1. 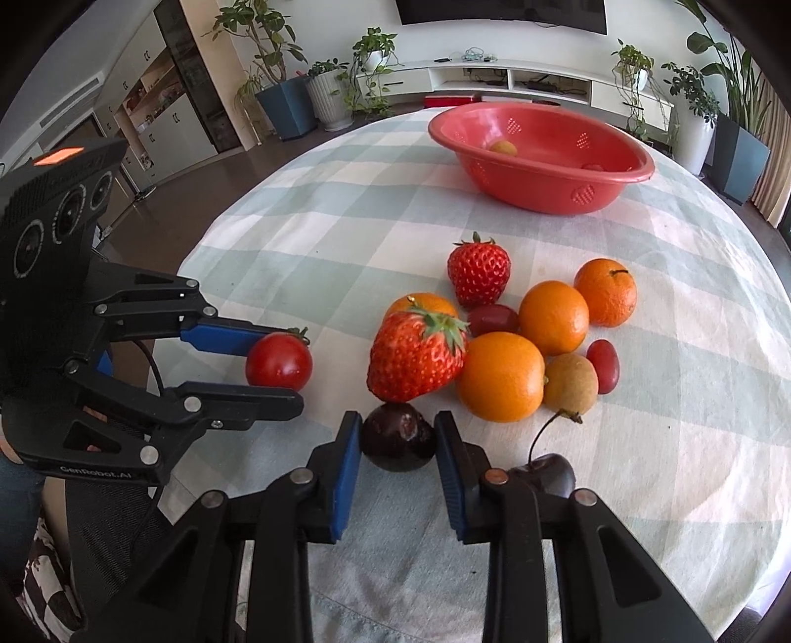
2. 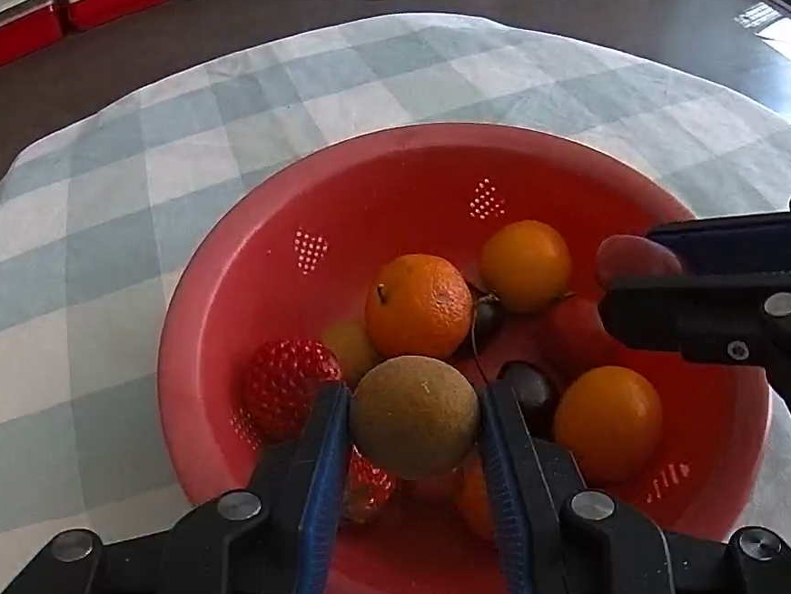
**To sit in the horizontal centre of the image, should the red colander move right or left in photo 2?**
Right.

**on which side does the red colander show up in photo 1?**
Right.

